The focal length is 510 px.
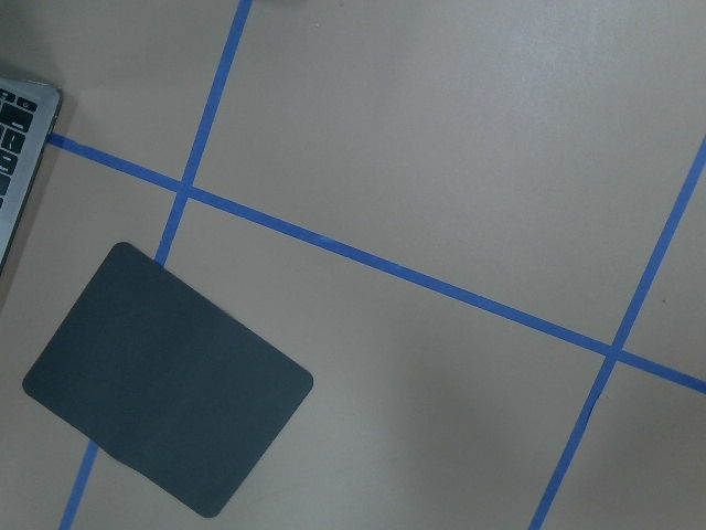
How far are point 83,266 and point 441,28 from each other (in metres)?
0.363

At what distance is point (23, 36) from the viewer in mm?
419

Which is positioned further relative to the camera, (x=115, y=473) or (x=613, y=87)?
(x=115, y=473)

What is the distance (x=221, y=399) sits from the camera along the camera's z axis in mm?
449

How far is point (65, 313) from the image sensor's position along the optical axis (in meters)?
0.443

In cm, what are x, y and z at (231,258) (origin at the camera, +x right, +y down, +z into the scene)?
(-10.5, -0.4, 43.6)

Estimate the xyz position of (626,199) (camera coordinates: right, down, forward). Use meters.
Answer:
(0.229, -0.054, 0.427)

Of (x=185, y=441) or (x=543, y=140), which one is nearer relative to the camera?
(x=543, y=140)

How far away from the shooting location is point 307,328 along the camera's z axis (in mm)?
442

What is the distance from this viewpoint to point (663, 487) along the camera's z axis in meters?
0.453

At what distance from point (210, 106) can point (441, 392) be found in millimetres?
314

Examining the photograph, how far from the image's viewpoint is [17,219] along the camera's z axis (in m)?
0.429

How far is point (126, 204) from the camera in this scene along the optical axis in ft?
1.420

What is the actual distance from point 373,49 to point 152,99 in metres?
0.188

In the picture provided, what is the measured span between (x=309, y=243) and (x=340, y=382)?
0.125 meters

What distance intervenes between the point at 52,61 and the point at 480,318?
0.420m

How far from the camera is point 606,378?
0.443m

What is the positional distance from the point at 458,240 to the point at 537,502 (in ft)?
0.813

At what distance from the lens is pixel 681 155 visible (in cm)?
42.3

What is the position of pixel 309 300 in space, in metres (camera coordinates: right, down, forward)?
(-0.038, 0.033, 0.439)
